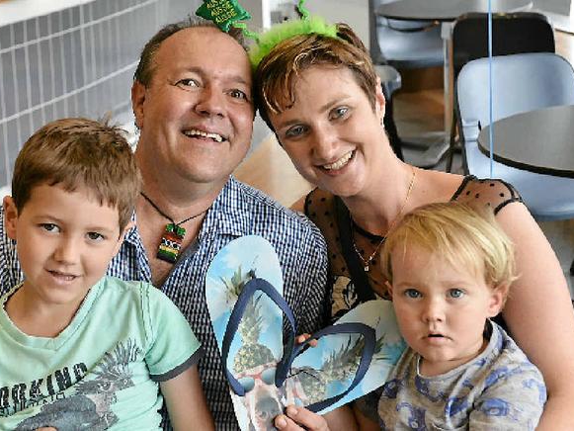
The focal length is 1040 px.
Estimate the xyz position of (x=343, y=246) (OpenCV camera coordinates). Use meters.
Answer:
(0.11, 0.06, 2.09)

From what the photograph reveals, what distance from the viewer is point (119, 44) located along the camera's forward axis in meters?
4.22

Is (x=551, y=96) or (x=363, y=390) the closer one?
(x=363, y=390)

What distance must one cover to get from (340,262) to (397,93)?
19.4 feet

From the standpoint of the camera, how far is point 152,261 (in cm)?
205

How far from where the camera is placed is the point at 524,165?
3.42 meters

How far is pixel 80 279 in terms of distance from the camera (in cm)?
165

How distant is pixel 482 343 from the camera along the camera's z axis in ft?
5.83

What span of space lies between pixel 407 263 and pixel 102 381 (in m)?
0.55

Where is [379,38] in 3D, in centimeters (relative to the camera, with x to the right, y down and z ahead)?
(59, -112, 657)

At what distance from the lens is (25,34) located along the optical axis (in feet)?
11.5

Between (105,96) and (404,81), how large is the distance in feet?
13.6

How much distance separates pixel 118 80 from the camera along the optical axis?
14.0 ft

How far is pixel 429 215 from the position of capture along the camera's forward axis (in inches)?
69.0

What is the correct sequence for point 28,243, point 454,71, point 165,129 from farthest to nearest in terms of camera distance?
point 454,71 > point 165,129 > point 28,243

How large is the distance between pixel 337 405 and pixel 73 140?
26.6 inches

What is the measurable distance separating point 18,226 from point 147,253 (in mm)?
417

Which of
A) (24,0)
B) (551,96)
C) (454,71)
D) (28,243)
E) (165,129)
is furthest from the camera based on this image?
(454,71)

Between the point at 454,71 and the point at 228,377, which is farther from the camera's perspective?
the point at 454,71

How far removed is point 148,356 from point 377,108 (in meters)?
0.66

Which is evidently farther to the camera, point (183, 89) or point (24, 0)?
point (24, 0)

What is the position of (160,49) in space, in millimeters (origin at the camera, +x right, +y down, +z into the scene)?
(-259, -339, 2126)

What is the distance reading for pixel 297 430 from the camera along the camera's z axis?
1846 mm
